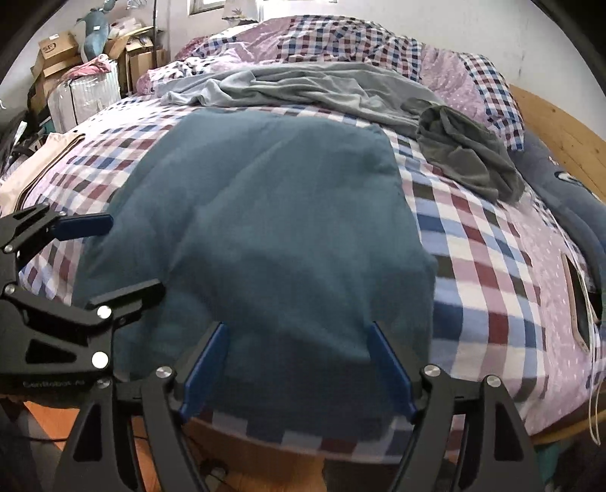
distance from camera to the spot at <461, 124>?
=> about 0.269 m
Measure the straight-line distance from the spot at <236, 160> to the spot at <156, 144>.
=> about 0.126 m
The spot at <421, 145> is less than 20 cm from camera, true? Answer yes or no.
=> no
